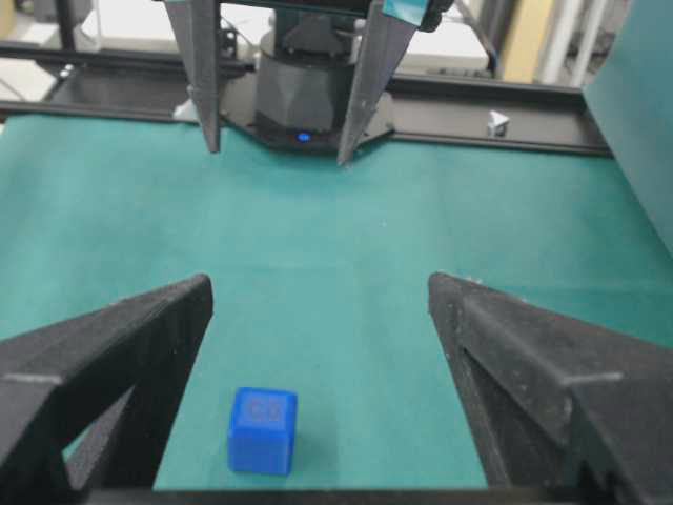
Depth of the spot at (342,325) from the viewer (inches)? 21.1 in.
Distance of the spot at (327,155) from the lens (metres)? 0.728 m.
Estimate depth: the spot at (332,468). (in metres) 0.435 m.
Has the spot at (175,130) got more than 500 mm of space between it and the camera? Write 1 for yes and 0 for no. 1
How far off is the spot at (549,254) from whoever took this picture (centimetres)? 62.5 cm.
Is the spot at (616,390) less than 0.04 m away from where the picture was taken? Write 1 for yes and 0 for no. 0
